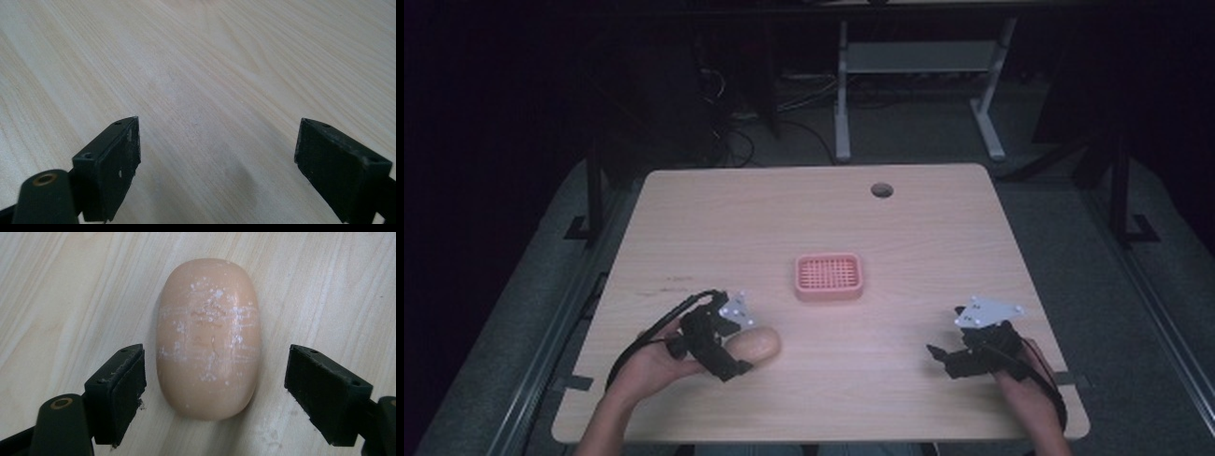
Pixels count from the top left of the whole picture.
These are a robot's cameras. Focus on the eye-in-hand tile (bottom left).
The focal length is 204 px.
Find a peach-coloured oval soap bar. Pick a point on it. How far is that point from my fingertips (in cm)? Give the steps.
Where the fingertips would meet: pixel (215, 357), depth ~ 11.4 cm
Peach-coloured oval soap bar: pixel (208, 337), depth ~ 10.4 cm
Forward = object depth - fingertip depth = 10.4 - 11.4 = -1.0 cm
Right of the fingertips ~ -0.4 cm
Down from the fingertips ~ -1.1 cm
Distance = sqrt(forward**2 + right**2 + down**2) = sqrt((-1.0)**2 + (-0.4)**2 + (-1.1)**2) = 1.5 cm
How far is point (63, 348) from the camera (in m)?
0.13
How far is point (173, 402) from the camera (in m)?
0.11
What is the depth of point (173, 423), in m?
0.13
